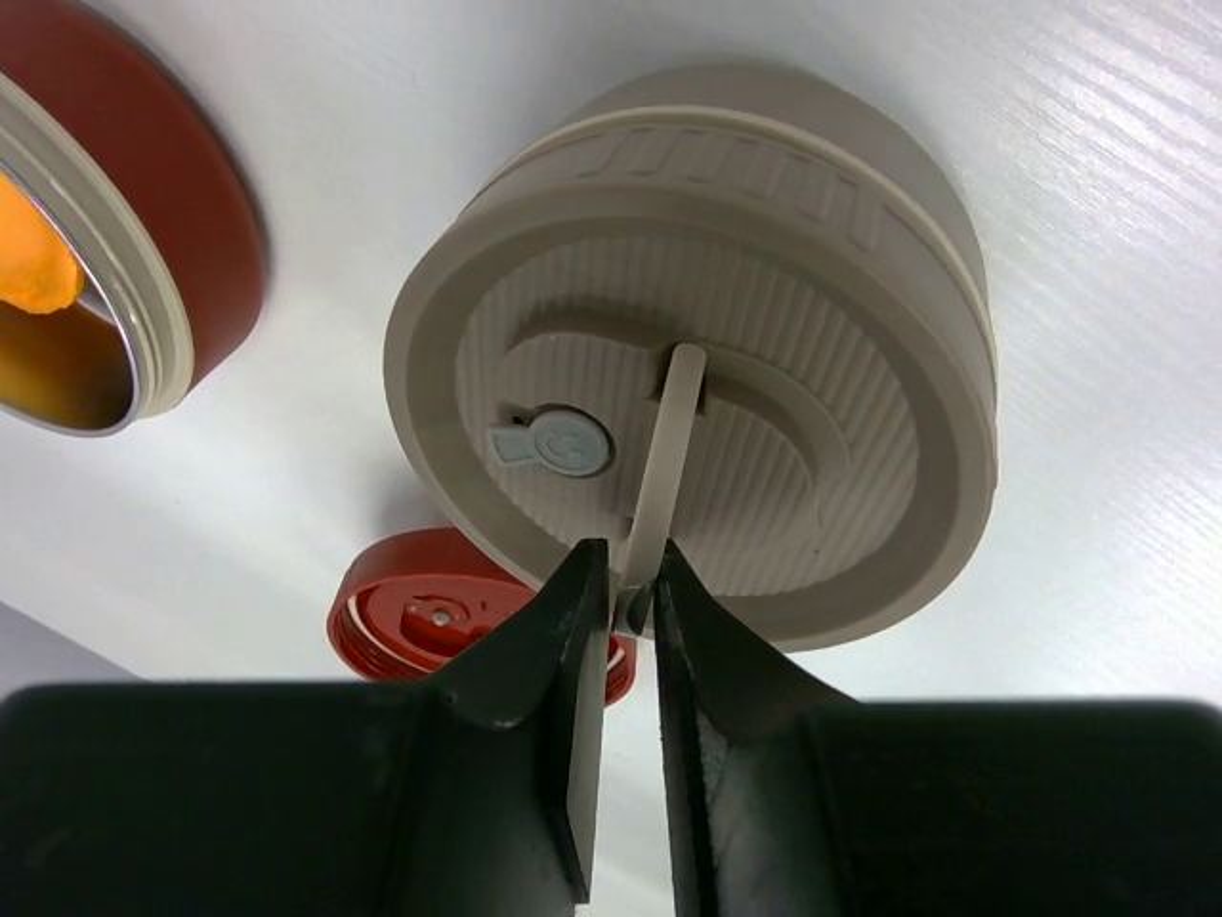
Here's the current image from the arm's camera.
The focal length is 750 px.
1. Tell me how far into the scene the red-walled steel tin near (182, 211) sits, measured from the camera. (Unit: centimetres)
18.7 centimetres.
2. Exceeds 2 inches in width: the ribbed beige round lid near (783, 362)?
Yep.
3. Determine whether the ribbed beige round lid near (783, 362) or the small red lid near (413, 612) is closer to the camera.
The ribbed beige round lid.
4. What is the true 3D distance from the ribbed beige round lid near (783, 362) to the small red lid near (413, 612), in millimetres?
211 millimetres.
